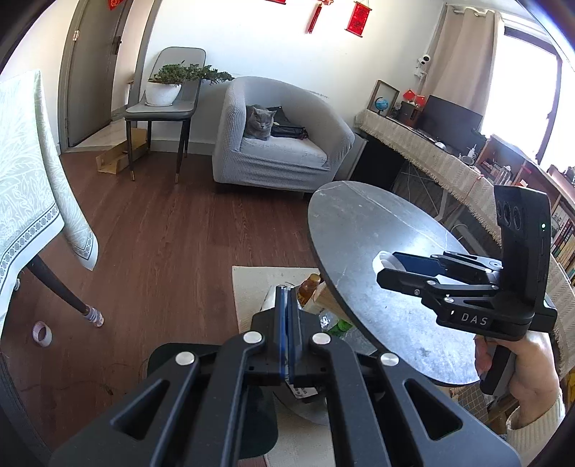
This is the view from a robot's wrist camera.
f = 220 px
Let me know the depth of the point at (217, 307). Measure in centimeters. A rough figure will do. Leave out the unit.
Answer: 71
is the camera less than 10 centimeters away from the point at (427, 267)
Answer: No
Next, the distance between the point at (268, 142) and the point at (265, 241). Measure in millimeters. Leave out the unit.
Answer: 490
